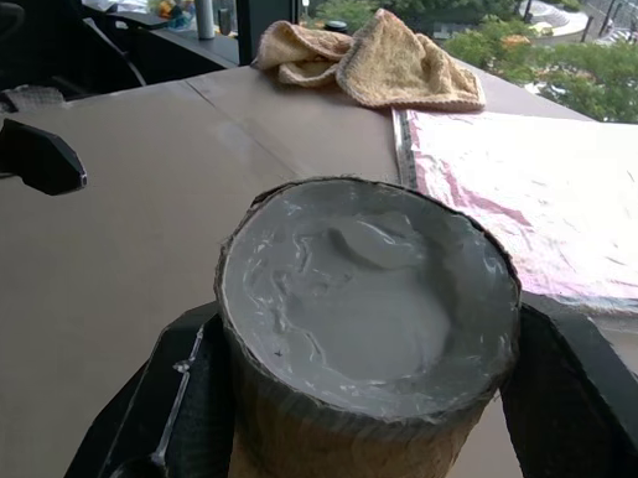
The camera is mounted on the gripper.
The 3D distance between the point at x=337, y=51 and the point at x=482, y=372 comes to 60.3 centimetres.
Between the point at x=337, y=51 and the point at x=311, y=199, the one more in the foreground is the point at x=311, y=199.
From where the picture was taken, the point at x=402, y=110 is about 55.5 centimetres away.
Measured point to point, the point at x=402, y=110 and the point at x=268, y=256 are 49.8 centimetres apart.
